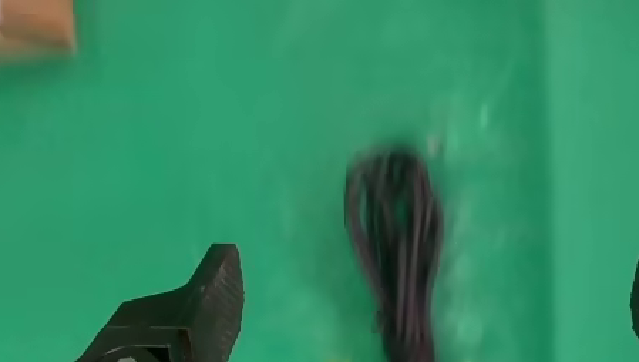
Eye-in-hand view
Q: How far from the camera would you say the point at (x=199, y=71) is? (Unit: inches)
A: 12.7 in
Q: Is the point at (x=584, y=278) nearer the camera than the point at (x=81, y=217), or is it the reverse?
A: The point at (x=584, y=278)
Q: Work out how far the point at (x=151, y=47) is from the camera's viewpoint. (Unit: inches)
A: 13.0 in
Q: Say the depth of the point at (x=330, y=43). (Unit: inches)
A: 11.9 in
Q: How far into the scene is the point at (x=155, y=101), counting from the camera? (Unit: inches)
A: 13.0 in
Q: Checking: how far is the point at (x=249, y=355) from my camera right now? (Unit: inches)
A: 12.7 in
